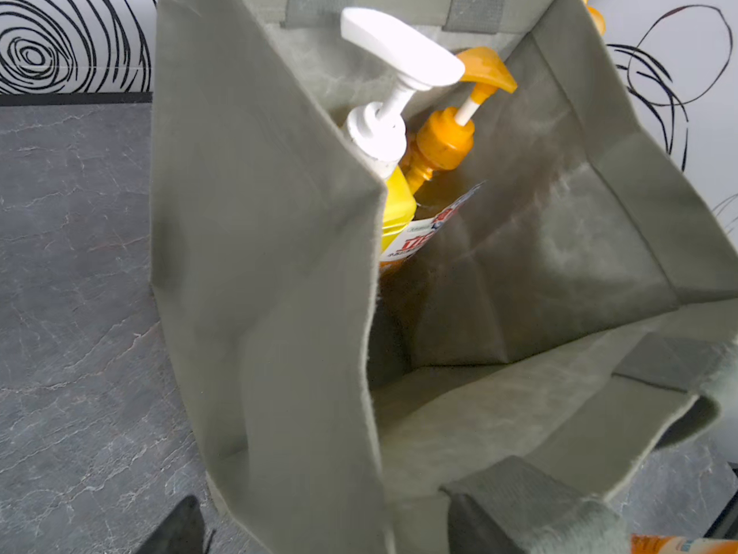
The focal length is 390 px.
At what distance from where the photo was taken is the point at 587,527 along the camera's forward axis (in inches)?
4.64

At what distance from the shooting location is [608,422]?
162 mm

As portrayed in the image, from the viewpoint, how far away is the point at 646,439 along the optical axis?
149mm

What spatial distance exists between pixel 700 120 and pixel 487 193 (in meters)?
0.512

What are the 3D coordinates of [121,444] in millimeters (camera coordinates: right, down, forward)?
(-202, 127, 289)

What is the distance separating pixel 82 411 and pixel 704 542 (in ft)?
1.533

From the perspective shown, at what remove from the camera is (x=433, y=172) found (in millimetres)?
298

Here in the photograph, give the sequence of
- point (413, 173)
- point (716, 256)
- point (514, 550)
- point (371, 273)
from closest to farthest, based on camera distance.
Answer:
1. point (514, 550)
2. point (371, 273)
3. point (716, 256)
4. point (413, 173)

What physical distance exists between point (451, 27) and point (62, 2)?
40.0 cm

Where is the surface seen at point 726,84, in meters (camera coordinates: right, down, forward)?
(0.473, -0.241, 0.587)

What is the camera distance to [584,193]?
25.7 centimetres

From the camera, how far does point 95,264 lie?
0.336 m

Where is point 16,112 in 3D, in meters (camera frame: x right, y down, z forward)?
(-0.365, -0.159, 0.363)

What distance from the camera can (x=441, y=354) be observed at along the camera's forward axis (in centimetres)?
37.1

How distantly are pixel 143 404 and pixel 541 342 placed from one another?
32.0 cm

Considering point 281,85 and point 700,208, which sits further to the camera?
point 700,208

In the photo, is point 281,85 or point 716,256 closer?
point 281,85

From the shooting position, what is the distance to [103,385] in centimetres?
30.0

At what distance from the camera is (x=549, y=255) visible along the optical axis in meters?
0.279

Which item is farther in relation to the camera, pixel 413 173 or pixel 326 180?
pixel 413 173

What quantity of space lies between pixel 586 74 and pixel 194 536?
28.5cm

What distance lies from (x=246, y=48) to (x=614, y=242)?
9.03 inches

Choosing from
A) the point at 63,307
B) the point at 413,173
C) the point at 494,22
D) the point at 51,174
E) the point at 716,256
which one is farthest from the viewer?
the point at 51,174
